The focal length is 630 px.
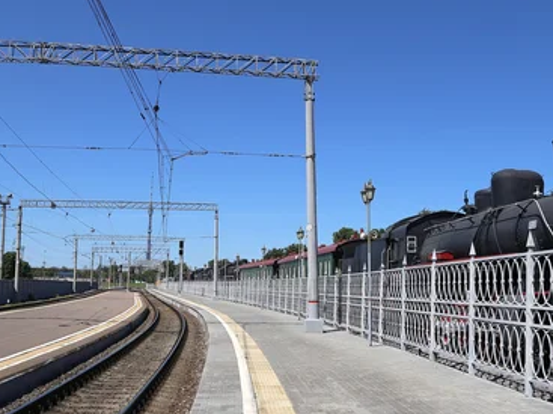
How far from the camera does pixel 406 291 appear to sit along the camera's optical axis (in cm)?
1190

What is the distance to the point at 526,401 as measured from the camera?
7188 mm

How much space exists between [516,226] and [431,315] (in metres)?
2.13

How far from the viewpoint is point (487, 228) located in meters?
11.8

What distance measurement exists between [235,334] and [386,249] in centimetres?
483

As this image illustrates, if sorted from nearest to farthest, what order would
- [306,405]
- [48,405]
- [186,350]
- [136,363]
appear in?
[306,405]
[48,405]
[136,363]
[186,350]

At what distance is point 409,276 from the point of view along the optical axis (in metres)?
11.8

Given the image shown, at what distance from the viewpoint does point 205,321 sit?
80.6 feet

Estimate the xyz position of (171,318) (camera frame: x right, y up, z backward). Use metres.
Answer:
(-4.76, -5.07, -28.99)

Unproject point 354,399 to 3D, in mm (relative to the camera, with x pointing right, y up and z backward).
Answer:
(958, -2350, -7621)

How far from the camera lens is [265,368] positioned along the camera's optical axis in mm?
10645

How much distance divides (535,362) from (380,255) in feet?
30.4

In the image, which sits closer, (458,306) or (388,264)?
(458,306)

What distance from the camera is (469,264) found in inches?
346

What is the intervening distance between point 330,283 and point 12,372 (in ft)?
36.0

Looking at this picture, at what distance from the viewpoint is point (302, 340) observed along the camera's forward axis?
15292 mm

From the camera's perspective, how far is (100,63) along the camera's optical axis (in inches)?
769

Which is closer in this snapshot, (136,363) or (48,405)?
(48,405)

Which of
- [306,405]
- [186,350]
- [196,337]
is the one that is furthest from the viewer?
[196,337]

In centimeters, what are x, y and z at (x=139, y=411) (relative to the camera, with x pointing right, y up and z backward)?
(-177, -267, -834)

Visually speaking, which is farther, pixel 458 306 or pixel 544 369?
pixel 458 306

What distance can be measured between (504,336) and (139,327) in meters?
17.4

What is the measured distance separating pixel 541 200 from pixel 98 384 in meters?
8.19
